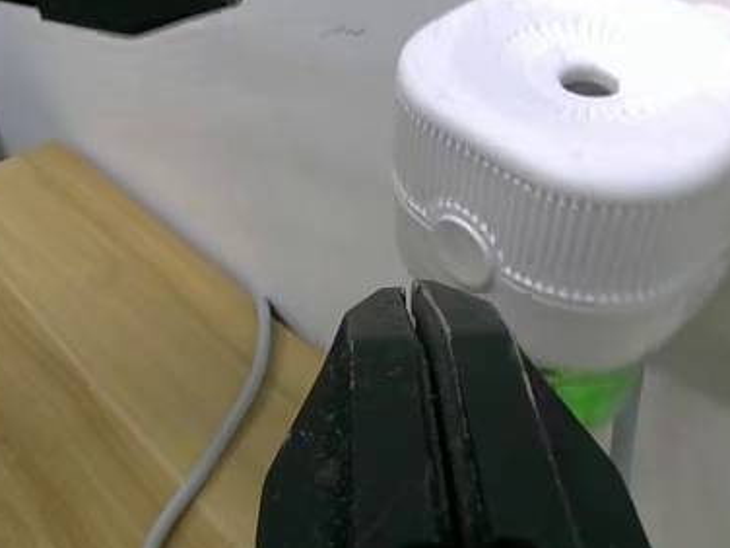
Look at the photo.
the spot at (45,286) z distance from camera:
46.0 cm
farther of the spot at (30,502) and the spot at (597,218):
the spot at (30,502)
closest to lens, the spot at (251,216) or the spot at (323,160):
the spot at (323,160)
